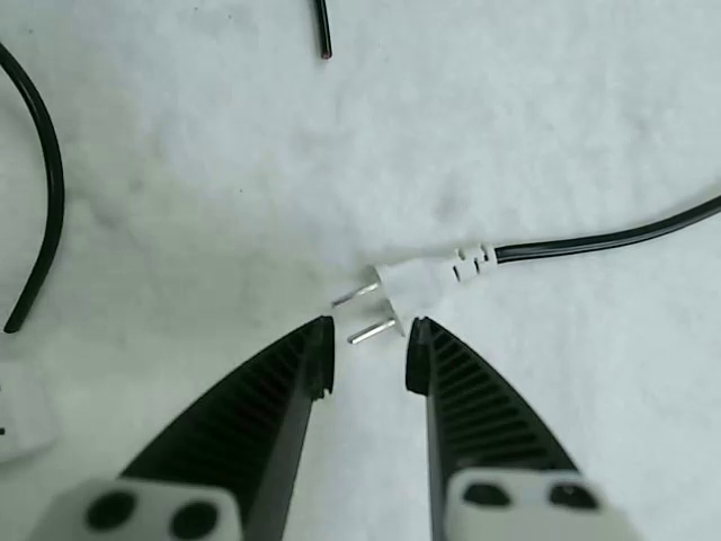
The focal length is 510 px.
1. Is it pixel (68, 524) or pixel (331, 260) that's closer to the camera?
Pixel (68, 524)
